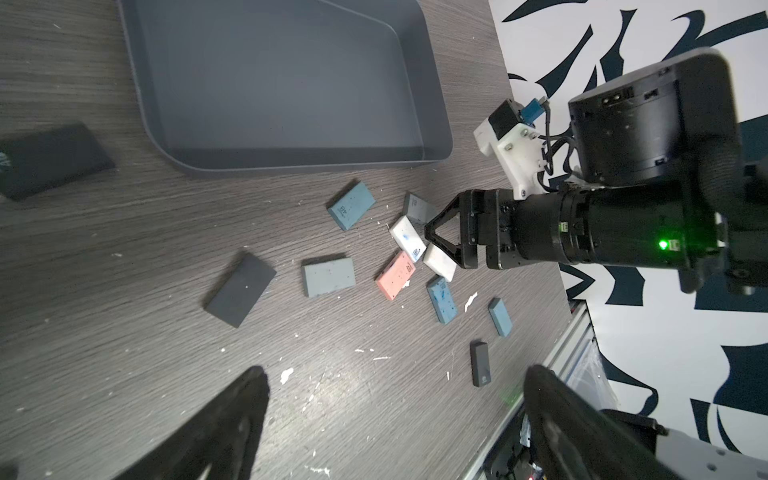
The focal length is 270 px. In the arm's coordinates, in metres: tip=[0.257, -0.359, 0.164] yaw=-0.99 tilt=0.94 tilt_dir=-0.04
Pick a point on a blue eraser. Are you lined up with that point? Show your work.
Blue eraser: pixel (356, 202)
Going straight down, the gripper lands at: (273, 340)
Error right in the picture ≈ 0.062 m
Error up in the picture ≈ 0.115 m
Picture right, in the arm's axes = (cos(yaw), sin(yaw)) = (cos(-0.99), sin(-0.99)) = (0.549, -0.836)
Picture up, in the arm's axes = (-sin(yaw), cos(yaw)) = (0.836, 0.549)
Move = error right × picture right + error up × picture up = 0.062 × (0.549, -0.836) + 0.115 × (0.836, 0.549) = (0.130, 0.011) m
Goal = tip + move = (0.257, -0.359) + (0.130, 0.011) = (0.387, -0.348) m
Distance to move = √(0.130² + 0.011²) = 0.130 m
Lined up (within 0.02 m)? 0.130 ≥ 0.02, so no
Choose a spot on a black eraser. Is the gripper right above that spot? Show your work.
Black eraser: pixel (233, 302)
Going straight down, the gripper lands at: (273, 340)
Error right in the picture ≈ -0.032 m
Error up in the picture ≈ 0.027 m
Picture right, in the arm's axes = (cos(yaw), sin(yaw)) = (cos(-0.99), sin(-0.99)) = (0.549, -0.836)
Picture up, in the arm's axes = (-sin(yaw), cos(yaw)) = (0.836, 0.549)
Move = error right × picture right + error up × picture up = -0.032 × (0.549, -0.836) + 0.027 × (0.836, 0.549) = (0.005, 0.042) m
Goal = tip + move = (0.257, -0.359) + (0.005, 0.042) = (0.262, -0.317) m
Distance to move = √(0.005² + 0.042²) = 0.042 m
Lined up (within 0.02 m)? 0.042 ≥ 0.02, so no
